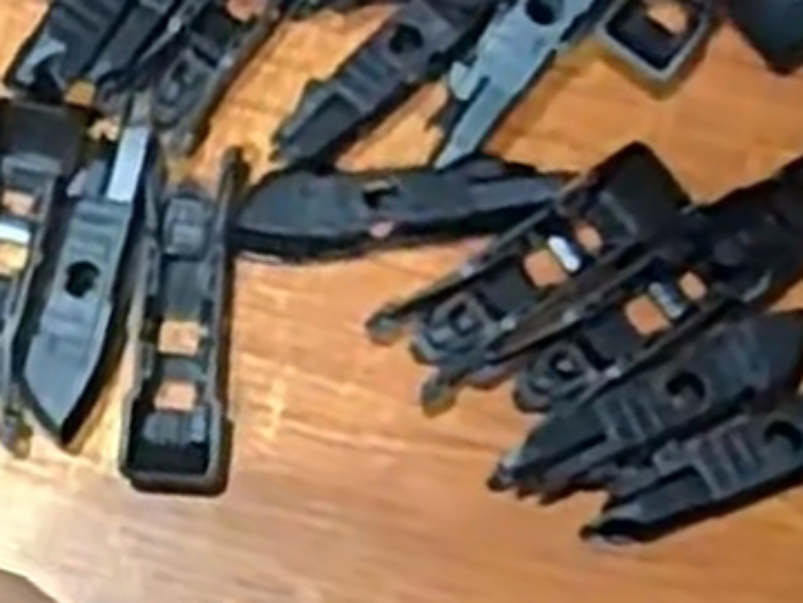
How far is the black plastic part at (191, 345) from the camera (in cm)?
34.9
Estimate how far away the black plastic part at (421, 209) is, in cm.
35.3
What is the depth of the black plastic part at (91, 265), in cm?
34.5
